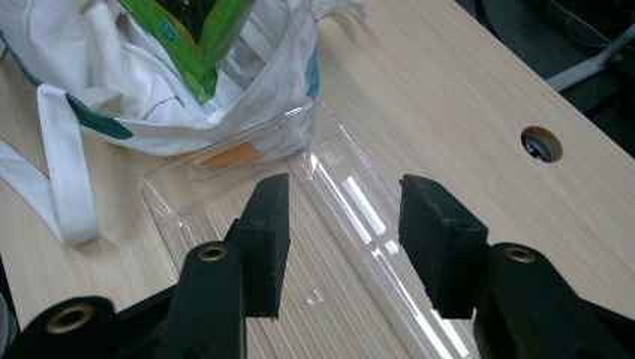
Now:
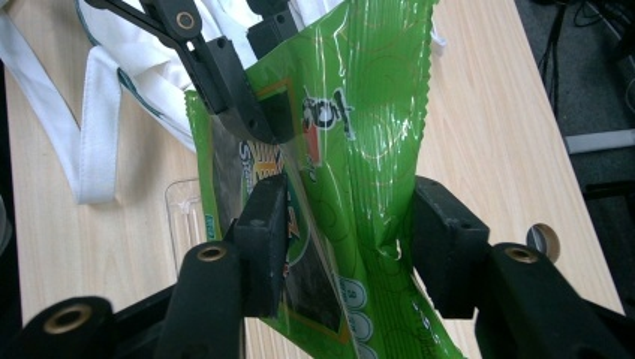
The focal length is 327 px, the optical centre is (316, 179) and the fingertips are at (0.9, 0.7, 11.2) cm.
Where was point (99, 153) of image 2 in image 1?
[71, 182]
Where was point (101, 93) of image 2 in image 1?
[58, 127]
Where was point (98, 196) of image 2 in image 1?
[82, 230]
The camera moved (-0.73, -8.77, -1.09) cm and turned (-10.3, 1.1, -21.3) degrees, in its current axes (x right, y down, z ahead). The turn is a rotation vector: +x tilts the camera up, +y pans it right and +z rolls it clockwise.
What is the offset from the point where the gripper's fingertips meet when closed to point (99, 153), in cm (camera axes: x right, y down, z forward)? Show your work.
In image 1: (71, 182)
Lens distortion: small
Corrected for the turn = (71, 182) rotated by (10.3, -1.1, 21.3) degrees = (79, 27)
Shift in y = 27 - 153 = -126 px
Pixels from centre = 27 - 179 = -152 px
Depth = (focal length × move down - pixels from centre × move ahead) / shift = (327 × (-8.77) - (-152) × (-1.09)) / (-126) = (-2867.79 - 165.68) / (-126) = -3033.47 / (-126) = 24.1 cm
Right of the camera ≈ -16.2 cm
Down from the camera ≈ -1.9 cm
Offset = (right, down, depth) - fingertips = (-16.2, -1.9, 24.1) - (0.9, 0.7, 11.2) = (-17.1, -2.6, 12.9) cm
If I closed now, would that point be between the fingertips? no
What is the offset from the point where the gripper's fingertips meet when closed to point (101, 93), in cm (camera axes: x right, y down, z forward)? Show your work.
In image 1: (58, 127)
Lens distortion: small
Corrected for the turn = (58, 127) rotated by (10.3, -1.1, 21.3) degrees = (79, -38)
Shift in y = -38 - 93 = -131 px
Pixels from centre = -38 - 179 = -217 px
Depth = (focal length × move down - pixels from centre × move ahead) / shift = (327 × (-8.77) - (-217) × (-1.09)) / (-131) = (-2867.79 - 236.53) / (-131) = -3104.32 / (-131) = 23.7 cm
Right of the camera ≈ -15.8 cm
Down from the camera ≈ -6.3 cm
Offset = (right, down, depth) - fingertips = (-15.8, -6.3, 23.7) - (0.9, 0.7, 11.2) = (-16.7, -7.0, 12.5) cm
If I closed now, would that point be between the fingertips? no
